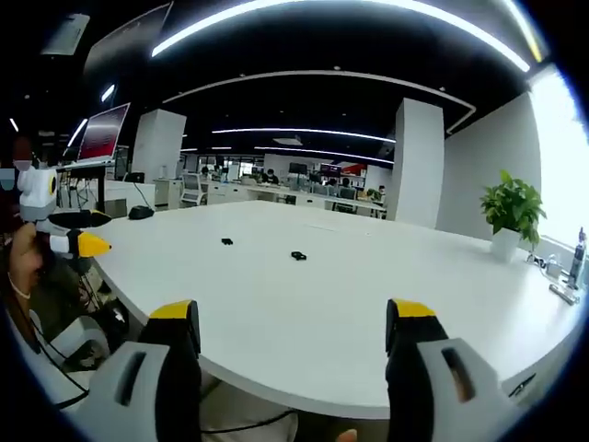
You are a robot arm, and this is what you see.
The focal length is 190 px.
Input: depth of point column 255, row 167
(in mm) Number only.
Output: 5311
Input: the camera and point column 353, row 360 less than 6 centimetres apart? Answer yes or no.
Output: no
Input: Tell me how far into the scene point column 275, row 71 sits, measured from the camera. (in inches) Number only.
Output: 98.5
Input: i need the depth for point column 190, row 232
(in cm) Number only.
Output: 43.6
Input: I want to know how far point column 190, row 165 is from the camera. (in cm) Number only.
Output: 530.7
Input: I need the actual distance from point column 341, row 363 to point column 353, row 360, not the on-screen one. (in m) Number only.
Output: 0.013
